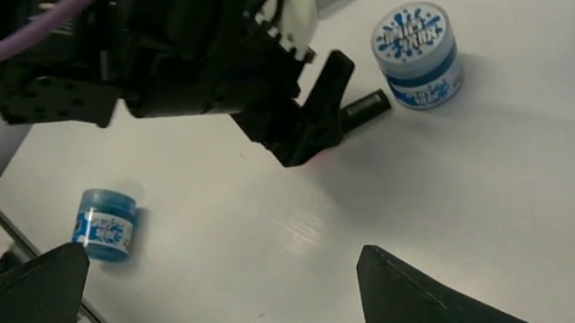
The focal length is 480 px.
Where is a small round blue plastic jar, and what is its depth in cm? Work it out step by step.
Pixel: (104, 227)
Edges: (97, 260), (112, 191)
Span in the image = sqrt((112 - 97)^2 + (260 - 191)^2) = 71 px
Actual span ≈ 7.9 cm
Depth = focal length * actual span / span in the image = 480 * 7.9 / 71 = 53.4 cm
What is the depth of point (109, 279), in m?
0.564
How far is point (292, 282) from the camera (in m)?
0.438
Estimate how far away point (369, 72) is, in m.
0.480
